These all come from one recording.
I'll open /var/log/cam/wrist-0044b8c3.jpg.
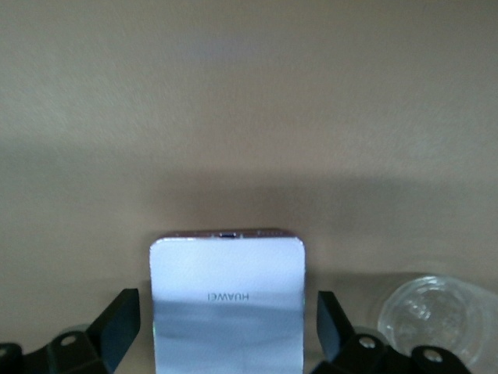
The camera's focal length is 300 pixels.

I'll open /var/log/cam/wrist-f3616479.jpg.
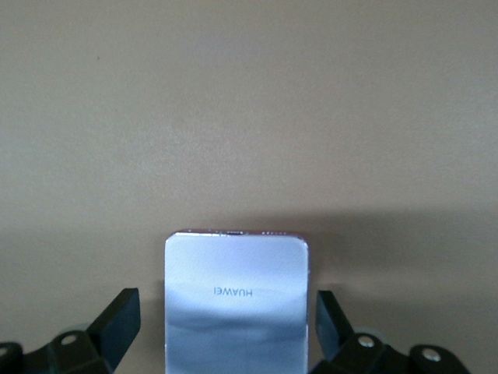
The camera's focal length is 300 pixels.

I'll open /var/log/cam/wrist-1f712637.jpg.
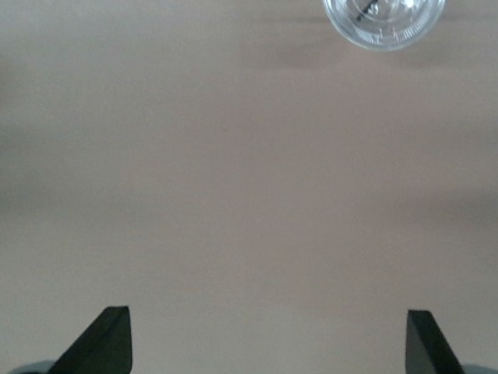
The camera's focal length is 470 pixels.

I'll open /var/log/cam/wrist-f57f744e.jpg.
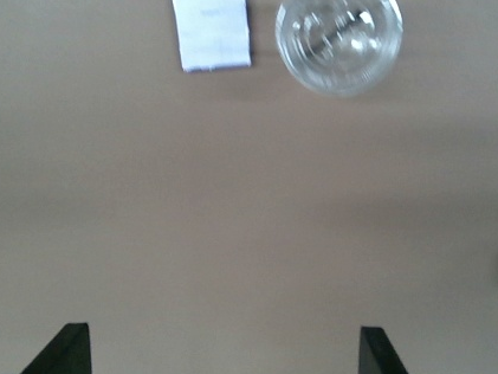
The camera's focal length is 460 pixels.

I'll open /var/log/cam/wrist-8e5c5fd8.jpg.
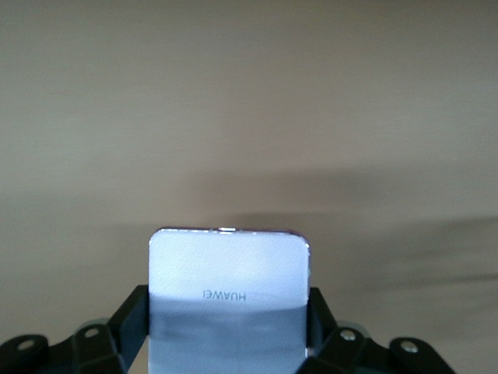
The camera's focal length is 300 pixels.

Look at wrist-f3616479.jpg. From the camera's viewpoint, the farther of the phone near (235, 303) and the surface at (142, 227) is the surface at (142, 227).
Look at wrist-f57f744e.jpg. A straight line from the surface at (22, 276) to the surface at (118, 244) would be 5in long.
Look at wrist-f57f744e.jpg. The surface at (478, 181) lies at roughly 21in from the camera.
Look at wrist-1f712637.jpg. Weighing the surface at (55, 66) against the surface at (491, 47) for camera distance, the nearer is the surface at (491, 47).
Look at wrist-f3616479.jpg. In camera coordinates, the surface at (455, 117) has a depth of 6in.
